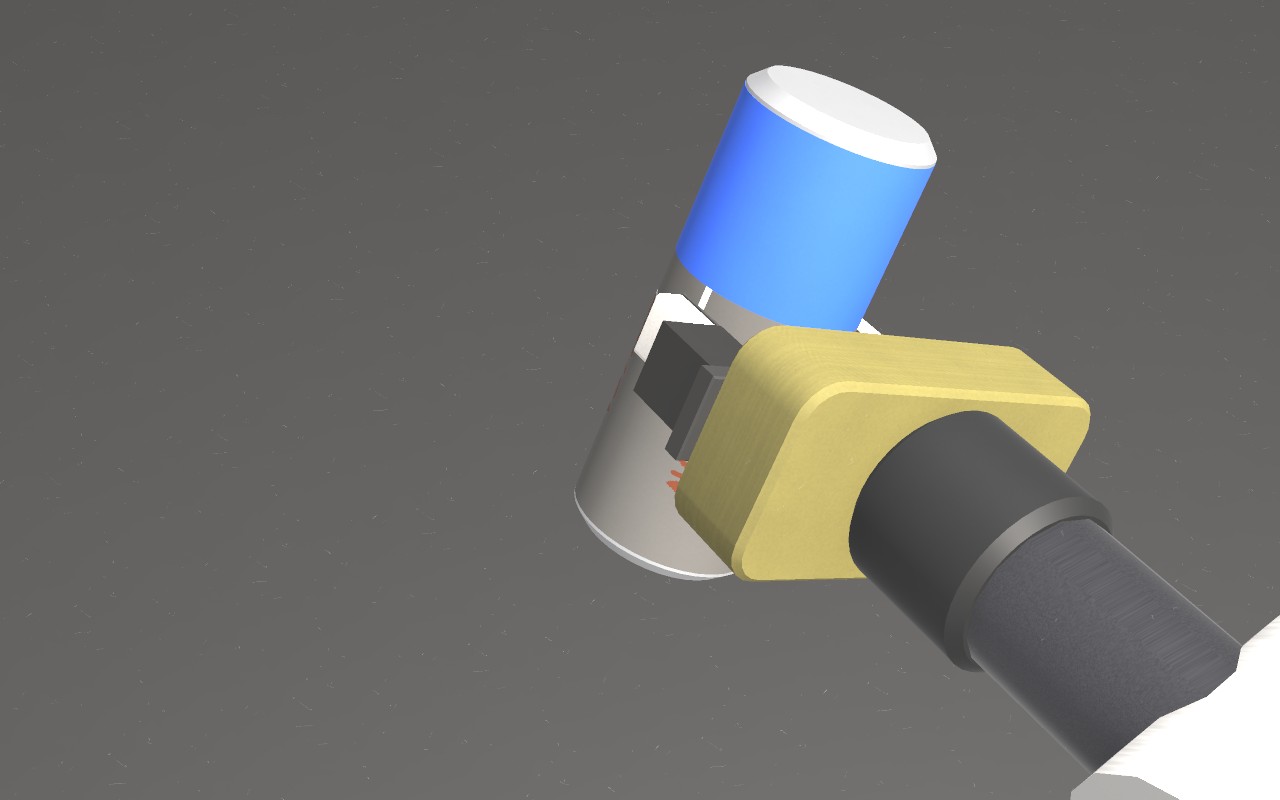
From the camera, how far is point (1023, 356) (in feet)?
1.537

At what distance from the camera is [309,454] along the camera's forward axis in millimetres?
1693

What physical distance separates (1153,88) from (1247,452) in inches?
20.90

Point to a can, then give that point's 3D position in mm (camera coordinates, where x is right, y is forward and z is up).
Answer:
[756,266], at (29, 457, 34)

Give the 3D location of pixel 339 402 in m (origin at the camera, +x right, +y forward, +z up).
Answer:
(-0.286, 1.734, -0.002)

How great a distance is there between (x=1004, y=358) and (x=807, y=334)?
6.7 centimetres

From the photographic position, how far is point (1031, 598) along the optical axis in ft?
1.275

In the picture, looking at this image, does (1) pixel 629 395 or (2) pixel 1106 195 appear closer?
(1) pixel 629 395

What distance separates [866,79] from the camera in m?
2.068

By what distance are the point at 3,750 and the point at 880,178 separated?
1235mm

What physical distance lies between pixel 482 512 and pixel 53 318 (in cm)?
49.0

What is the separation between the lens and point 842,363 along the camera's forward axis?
0.413 metres

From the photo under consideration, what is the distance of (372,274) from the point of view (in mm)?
1845

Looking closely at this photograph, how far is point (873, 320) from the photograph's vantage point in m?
1.826

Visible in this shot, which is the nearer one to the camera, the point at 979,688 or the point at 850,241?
the point at 850,241

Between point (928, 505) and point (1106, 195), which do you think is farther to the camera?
point (1106, 195)

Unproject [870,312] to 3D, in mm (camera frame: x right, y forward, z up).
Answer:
(232, 1833, 88)

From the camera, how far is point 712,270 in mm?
464
